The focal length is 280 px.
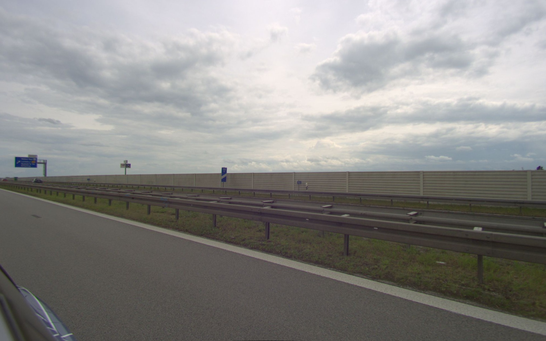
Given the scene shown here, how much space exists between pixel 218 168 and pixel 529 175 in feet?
78.3

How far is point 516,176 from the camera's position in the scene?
14681 millimetres

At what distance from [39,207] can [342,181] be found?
717 inches

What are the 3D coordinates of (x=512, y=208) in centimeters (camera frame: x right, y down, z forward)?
(1217, 189, 1416)

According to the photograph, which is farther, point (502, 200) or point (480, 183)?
point (480, 183)

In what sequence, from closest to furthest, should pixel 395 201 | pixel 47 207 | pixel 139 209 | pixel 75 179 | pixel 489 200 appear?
pixel 139 209 → pixel 47 207 → pixel 489 200 → pixel 395 201 → pixel 75 179

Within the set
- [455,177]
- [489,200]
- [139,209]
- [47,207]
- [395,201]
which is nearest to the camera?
[139,209]

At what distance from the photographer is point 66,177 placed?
2956 inches

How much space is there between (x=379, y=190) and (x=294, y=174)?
24.0ft

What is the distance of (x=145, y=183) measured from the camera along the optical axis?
141ft

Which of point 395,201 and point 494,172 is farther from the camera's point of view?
point 395,201

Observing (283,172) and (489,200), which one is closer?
(489,200)

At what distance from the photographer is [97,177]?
188 ft

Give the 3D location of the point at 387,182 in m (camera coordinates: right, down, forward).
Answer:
(7.95, 0.86, 19.04)

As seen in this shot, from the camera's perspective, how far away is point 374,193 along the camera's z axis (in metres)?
17.8

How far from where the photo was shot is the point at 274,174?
2576cm

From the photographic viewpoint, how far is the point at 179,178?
1444 inches

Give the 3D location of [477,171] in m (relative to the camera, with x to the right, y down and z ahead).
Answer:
(11.61, 0.10, 15.80)

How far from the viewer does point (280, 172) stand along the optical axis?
2521cm

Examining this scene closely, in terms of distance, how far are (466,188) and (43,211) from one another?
2112 centimetres

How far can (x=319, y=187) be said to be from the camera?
22.6 meters

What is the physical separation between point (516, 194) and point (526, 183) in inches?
26.0

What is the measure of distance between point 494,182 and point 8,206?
2512 cm
